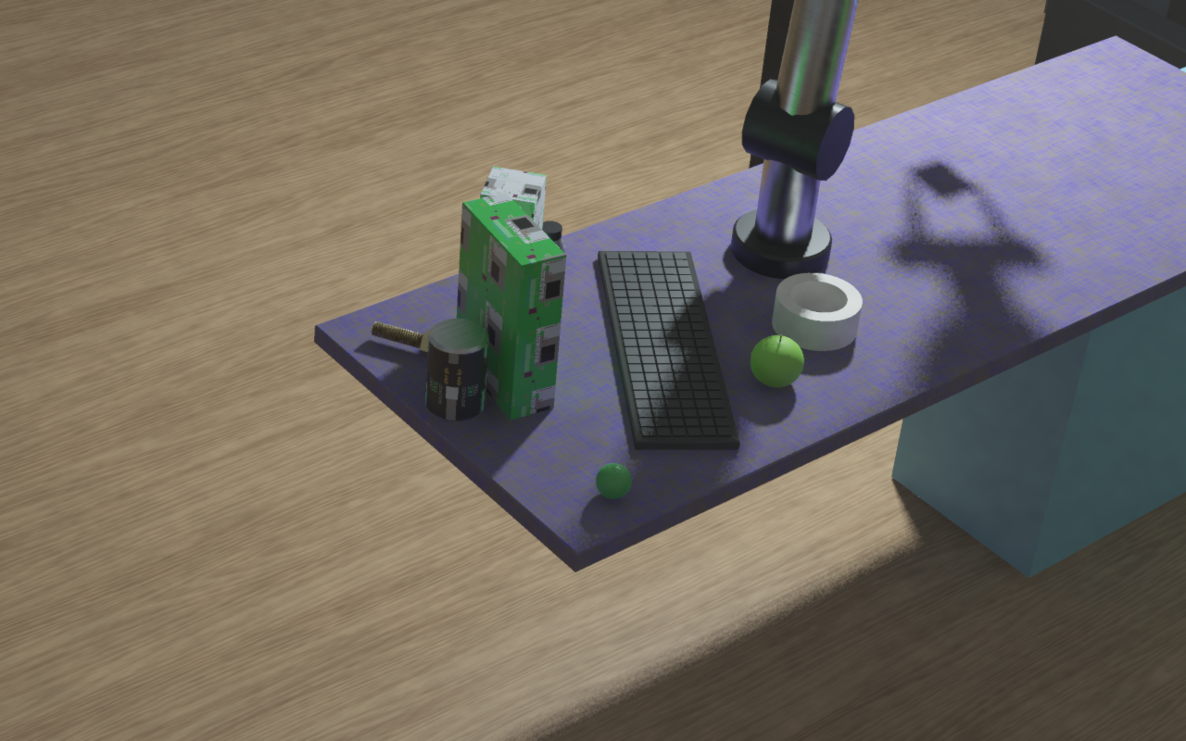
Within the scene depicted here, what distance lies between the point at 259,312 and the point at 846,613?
1289mm

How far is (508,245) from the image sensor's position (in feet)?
8.719

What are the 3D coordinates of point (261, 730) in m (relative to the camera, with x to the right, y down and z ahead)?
(-0.493, 0.536, 3.303)

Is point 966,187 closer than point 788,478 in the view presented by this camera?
Yes

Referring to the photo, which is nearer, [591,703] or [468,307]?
[468,307]

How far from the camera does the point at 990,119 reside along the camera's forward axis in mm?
3495

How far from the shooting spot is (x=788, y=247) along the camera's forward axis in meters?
3.072

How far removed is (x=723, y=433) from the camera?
2.743 m

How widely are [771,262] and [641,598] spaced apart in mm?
779

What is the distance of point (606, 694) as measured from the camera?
11.228ft

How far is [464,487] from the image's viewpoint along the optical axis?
3807mm

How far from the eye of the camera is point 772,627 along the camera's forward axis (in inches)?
140.82

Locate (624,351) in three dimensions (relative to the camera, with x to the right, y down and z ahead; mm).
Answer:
(41, -25, 2875)

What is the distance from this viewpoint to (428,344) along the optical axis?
2710 millimetres

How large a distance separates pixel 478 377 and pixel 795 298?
1.652ft

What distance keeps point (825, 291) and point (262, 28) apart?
2.477 meters

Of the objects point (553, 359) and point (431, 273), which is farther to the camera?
point (431, 273)
